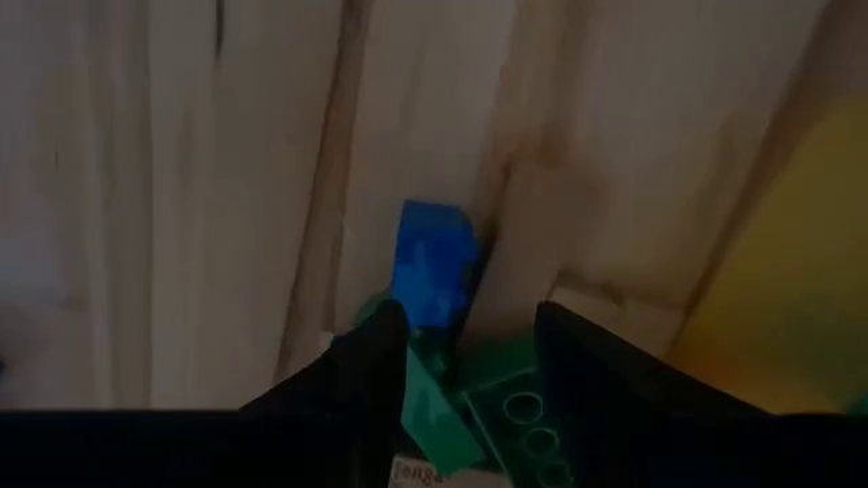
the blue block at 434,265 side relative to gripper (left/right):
left
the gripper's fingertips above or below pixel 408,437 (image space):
above
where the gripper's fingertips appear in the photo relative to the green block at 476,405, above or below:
above
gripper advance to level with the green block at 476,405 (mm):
22
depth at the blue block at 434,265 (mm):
138
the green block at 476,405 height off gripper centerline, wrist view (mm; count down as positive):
+43
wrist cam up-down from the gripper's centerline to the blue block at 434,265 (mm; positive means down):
-3
